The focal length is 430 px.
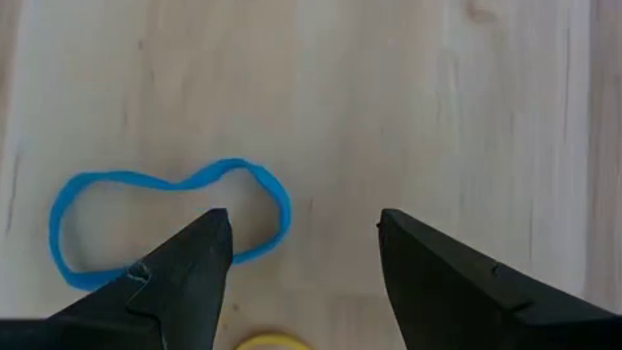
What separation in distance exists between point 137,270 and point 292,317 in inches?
2.64

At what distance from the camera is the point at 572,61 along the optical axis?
13.2cm

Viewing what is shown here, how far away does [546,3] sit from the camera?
0.13 meters

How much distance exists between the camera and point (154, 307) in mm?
59

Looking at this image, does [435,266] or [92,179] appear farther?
[92,179]

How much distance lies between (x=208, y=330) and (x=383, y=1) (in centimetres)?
10.5

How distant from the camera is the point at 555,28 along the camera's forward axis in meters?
0.13

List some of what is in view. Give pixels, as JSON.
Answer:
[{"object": "blue rubber band", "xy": [166, 216]}]

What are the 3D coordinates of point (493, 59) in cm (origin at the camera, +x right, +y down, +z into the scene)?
(5.4, -3.5, 13.2)

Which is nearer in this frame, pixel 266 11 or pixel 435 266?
pixel 435 266

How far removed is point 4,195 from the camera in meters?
0.13

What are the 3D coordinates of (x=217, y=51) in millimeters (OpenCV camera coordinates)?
(-29, -38, 129)

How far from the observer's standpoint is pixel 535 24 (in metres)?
0.13

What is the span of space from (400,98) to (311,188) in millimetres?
38

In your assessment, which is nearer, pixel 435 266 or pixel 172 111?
pixel 435 266

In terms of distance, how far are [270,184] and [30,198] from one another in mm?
75

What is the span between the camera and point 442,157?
0.426 ft

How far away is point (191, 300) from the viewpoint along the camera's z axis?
70mm
